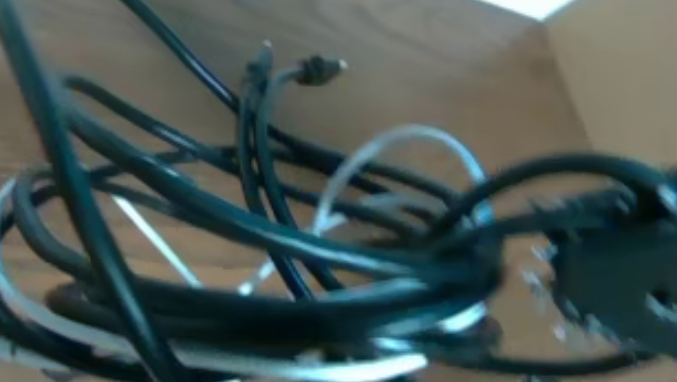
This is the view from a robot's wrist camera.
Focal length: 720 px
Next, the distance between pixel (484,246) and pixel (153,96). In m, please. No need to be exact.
0.40 m
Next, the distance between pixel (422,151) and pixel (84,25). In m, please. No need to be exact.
0.35 m
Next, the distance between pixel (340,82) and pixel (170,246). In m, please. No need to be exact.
0.26 m
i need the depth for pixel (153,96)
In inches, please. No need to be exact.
20 in
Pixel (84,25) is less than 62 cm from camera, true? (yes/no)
Yes
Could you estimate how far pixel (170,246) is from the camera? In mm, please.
458 mm
